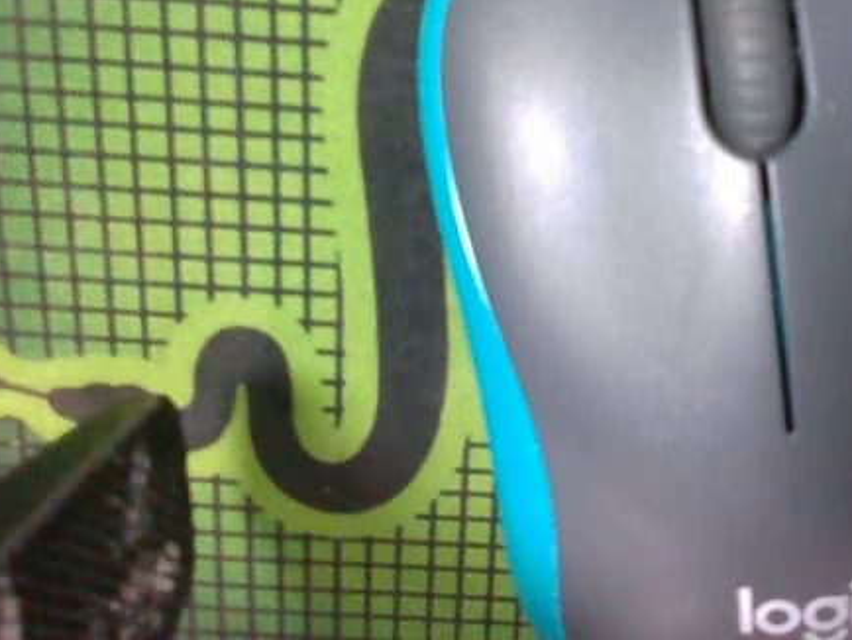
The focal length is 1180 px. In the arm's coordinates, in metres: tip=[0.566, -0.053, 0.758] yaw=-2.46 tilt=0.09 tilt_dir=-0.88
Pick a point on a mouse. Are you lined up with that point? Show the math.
Mouse: at (756, 226)
Where the gripper would land: (638, 478)
Gap right in the image ≈ 0.009 m
Gap up in the image ≈ 0.032 m
Image right, in the arm's axes = (cos(yaw), sin(yaw)) = (cos(-2.46), sin(-2.46)) = (-0.777, -0.630)
Image up, in the arm's axes = (-sin(yaw), cos(yaw)) = (0.630, -0.777)
Move = gap right × image right + gap up × image up = 0.009 × (-0.777, -0.630) + 0.032 × (0.630, -0.777) = (0.013, -0.031) m
Goal = tip + move = (0.566, -0.053) + (0.013, -0.031) = (0.579, -0.084) m
Distance to move = √(0.013² + (-0.031)²) = 0.034 m
Lined up (within 0.02 m)? 0.034 ≥ 0.02, so no
